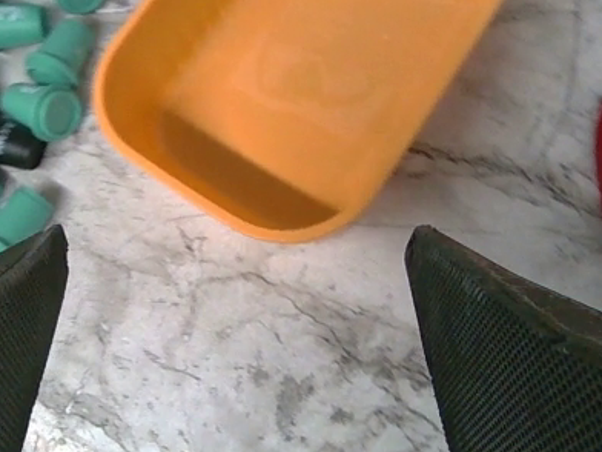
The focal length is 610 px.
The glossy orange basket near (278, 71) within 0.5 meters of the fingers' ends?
yes

